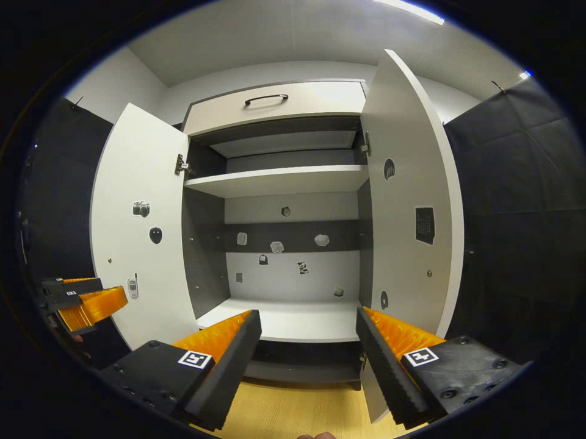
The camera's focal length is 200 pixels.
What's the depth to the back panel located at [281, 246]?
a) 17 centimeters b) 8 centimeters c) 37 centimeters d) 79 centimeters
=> d
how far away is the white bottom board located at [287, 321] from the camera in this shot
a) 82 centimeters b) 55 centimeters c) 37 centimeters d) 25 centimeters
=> b
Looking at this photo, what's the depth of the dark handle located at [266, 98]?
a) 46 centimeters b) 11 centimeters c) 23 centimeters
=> a
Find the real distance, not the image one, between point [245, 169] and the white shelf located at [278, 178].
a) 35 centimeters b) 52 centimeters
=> a
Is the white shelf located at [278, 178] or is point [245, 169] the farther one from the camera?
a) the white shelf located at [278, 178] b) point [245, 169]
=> b
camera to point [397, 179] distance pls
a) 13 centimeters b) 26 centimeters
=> b
